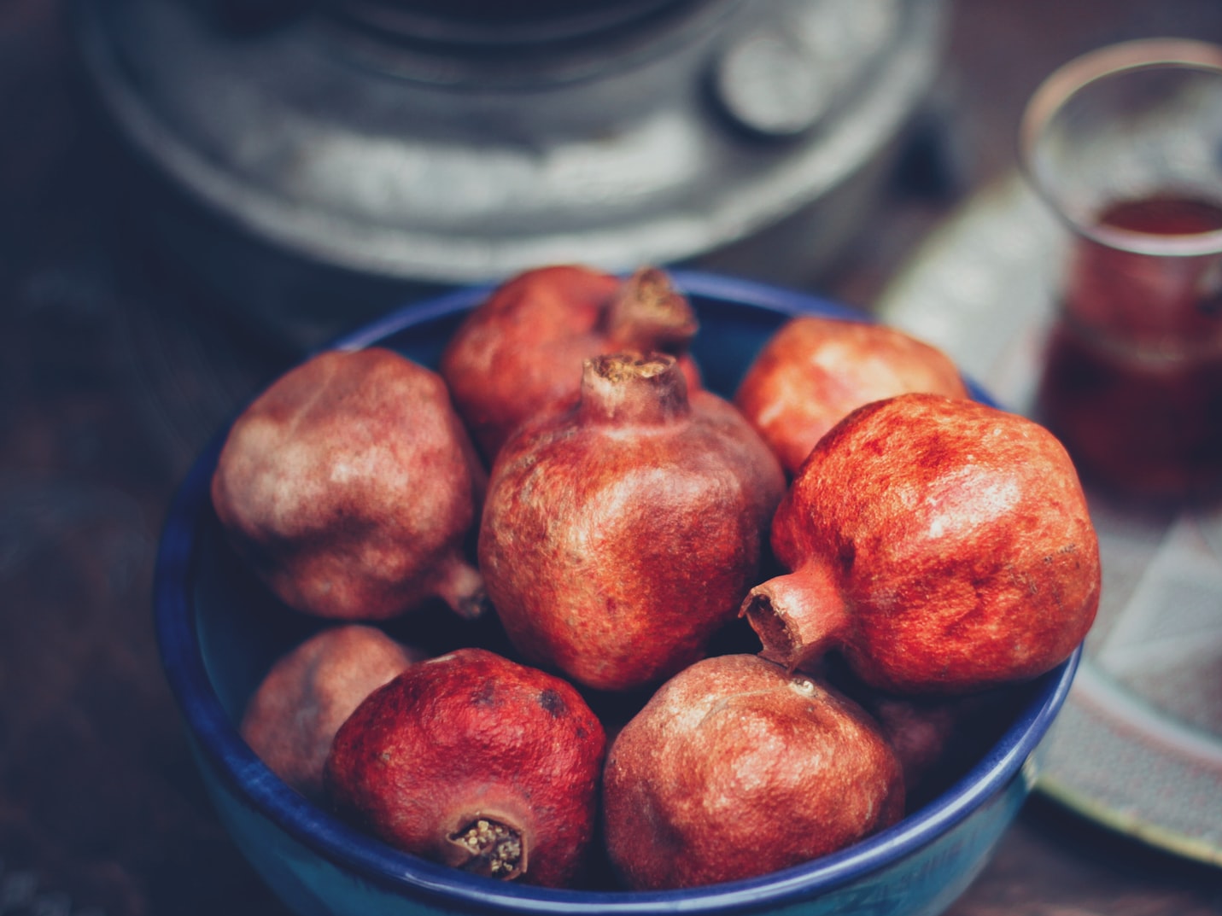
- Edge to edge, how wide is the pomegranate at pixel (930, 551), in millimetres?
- Something like 65 millimetres.
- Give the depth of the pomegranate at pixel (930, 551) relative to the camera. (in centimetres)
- Its depth is about 34 centimetres.
